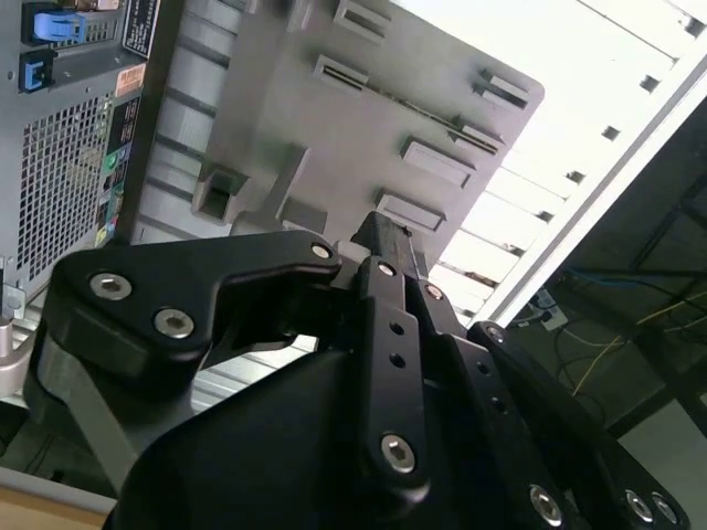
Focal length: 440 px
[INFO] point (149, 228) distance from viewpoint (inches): 16
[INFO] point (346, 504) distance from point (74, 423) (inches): 2
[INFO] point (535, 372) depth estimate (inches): 4
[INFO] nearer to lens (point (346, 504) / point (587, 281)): point (346, 504)
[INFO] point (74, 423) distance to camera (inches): 3
